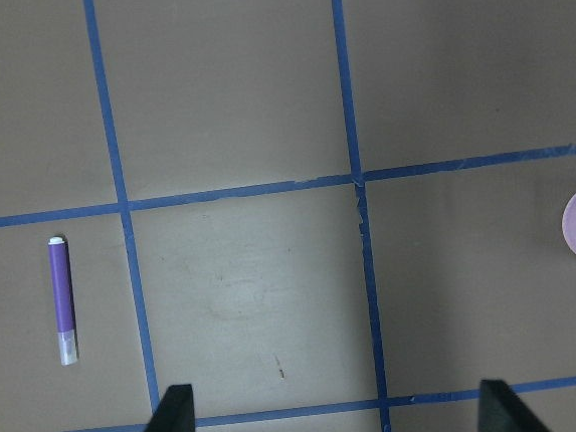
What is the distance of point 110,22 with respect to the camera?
1.506 ft

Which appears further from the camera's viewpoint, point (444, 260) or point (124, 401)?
point (124, 401)

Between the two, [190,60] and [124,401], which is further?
[124,401]

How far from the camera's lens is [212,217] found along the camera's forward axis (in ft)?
1.561

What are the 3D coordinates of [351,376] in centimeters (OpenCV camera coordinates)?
(6.6, 16.8, 48.6)

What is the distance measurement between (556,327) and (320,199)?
10.75 inches

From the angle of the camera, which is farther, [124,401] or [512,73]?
[124,401]

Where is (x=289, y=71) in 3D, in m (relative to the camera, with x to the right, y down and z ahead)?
(0.001, -0.139, 0.455)

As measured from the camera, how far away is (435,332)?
47.5cm

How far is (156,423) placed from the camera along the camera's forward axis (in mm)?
117

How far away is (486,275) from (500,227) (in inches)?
1.98

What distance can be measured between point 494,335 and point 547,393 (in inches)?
3.32

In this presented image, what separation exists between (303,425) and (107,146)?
13.86 inches

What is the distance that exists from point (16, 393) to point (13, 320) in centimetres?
8.1

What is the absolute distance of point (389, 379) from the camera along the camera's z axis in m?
0.484

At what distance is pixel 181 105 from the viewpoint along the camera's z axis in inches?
18.27

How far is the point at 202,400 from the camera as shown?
1.633 feet

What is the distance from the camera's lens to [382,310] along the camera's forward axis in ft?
1.563

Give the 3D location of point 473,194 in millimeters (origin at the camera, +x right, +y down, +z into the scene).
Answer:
(183, -21, 458)

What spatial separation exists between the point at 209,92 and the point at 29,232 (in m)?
0.234

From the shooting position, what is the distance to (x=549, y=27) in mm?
438
